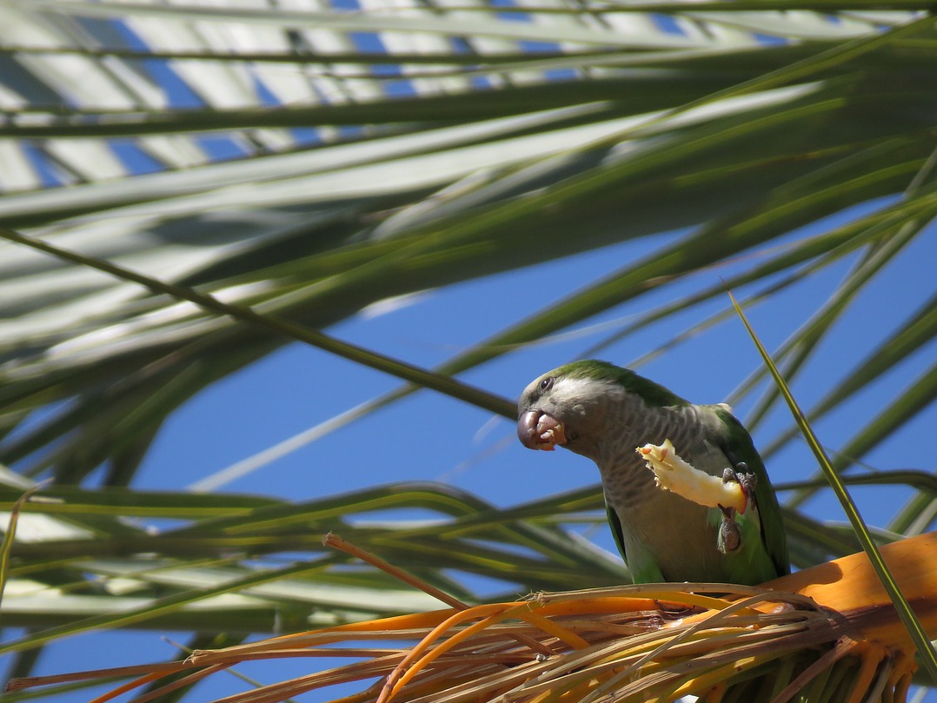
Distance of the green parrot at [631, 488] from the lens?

approx. 23.8 inches

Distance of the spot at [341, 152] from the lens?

approx. 19.9 inches

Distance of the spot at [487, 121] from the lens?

approx. 20.3 inches

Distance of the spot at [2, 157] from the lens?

approx. 24.3 inches

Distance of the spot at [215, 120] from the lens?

approx. 18.6 inches

